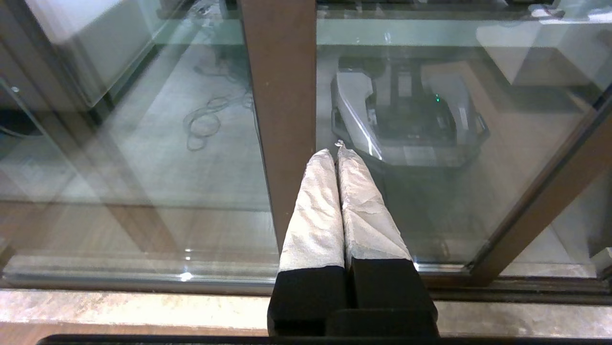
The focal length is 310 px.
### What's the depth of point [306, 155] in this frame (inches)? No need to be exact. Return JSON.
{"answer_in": 13}

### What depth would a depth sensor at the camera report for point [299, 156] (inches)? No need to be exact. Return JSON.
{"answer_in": 13}

